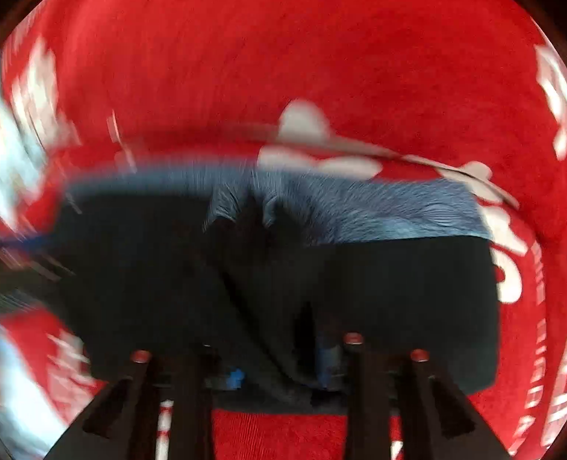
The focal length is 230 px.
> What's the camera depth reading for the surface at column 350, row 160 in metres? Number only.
0.209
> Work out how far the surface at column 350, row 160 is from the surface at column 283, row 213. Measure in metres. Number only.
0.089
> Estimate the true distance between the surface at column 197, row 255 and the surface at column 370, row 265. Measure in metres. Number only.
0.126
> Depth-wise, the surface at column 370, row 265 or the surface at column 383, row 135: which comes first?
surface at column 370, row 265
